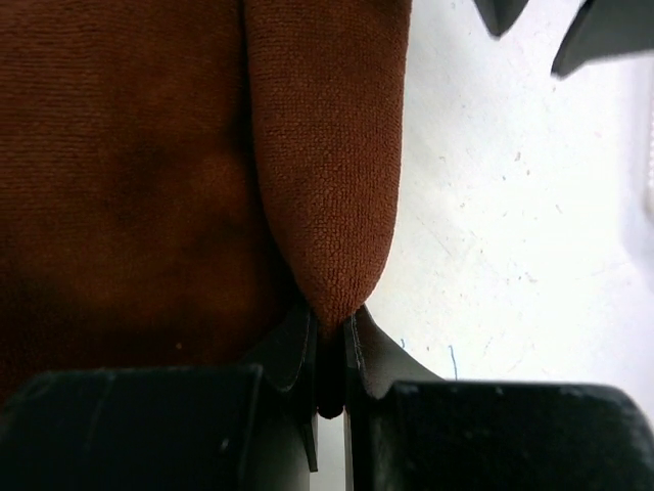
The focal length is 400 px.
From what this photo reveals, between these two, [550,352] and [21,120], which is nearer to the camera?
[21,120]

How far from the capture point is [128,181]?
11.5 centimetres

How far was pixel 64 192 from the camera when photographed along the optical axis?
0.343ft

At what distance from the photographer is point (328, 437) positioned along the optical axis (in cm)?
17.9

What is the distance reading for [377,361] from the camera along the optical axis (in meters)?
0.08

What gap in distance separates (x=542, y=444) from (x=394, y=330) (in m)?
0.17

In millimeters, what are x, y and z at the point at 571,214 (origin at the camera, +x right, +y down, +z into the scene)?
(176, -28, 296)

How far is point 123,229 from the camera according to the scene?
4.53 inches

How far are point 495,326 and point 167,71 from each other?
0.22 metres

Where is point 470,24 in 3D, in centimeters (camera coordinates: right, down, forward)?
(7.4, -12.5, 21.8)

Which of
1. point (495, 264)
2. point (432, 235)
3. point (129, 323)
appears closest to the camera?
point (129, 323)

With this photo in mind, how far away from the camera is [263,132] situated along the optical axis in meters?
0.12

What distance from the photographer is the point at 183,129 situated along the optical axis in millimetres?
125

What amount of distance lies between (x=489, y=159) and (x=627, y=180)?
0.20 meters

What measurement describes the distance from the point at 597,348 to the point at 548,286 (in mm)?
104

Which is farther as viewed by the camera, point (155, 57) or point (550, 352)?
point (550, 352)

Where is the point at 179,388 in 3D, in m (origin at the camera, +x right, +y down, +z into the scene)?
(-0.013, 0.011, 0.033)

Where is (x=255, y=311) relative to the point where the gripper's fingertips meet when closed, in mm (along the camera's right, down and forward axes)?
(-26, 3, -8)

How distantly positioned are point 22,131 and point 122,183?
25mm

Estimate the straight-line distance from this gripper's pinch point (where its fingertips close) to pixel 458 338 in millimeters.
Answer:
109

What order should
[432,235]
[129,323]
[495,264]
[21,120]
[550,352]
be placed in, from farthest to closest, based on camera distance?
1. [550,352]
2. [495,264]
3. [432,235]
4. [129,323]
5. [21,120]

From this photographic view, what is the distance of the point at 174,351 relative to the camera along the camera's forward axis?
0.423ft

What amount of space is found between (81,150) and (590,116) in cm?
33.9

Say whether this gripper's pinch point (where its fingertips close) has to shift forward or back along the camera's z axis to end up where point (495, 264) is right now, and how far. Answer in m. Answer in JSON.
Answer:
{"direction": "forward", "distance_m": 0.094}

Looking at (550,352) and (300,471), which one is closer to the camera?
(300,471)

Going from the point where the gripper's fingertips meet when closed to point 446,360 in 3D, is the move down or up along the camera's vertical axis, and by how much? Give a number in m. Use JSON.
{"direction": "down", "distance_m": 0.042}

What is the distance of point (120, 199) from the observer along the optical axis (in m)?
0.11
